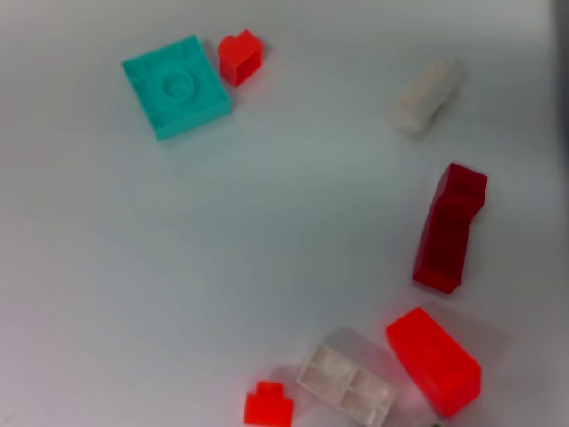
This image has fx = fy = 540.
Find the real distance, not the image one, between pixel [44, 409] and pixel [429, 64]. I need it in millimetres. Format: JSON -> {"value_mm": 200}
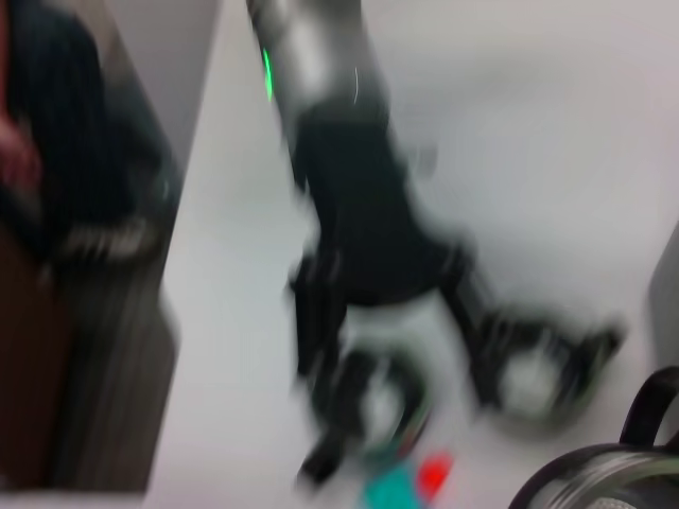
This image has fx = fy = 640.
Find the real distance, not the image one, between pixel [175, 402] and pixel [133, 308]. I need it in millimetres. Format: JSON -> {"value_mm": 1009}
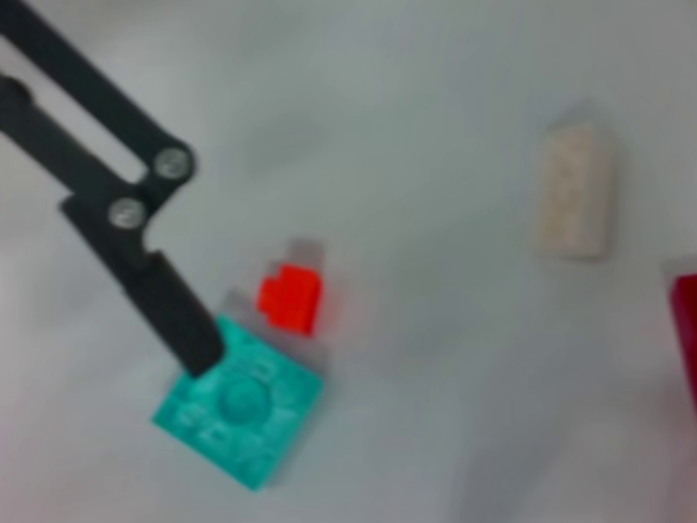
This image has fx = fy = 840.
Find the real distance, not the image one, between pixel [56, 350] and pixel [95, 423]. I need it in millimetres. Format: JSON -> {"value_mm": 22}
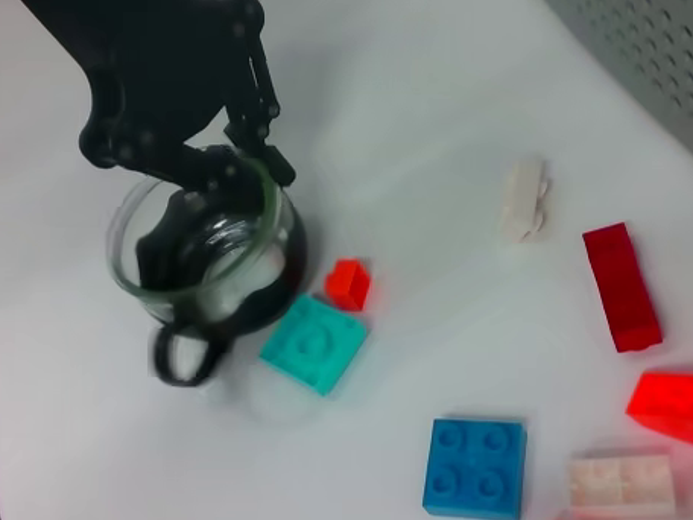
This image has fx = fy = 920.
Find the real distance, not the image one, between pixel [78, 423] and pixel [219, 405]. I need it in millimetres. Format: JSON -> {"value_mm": 70}
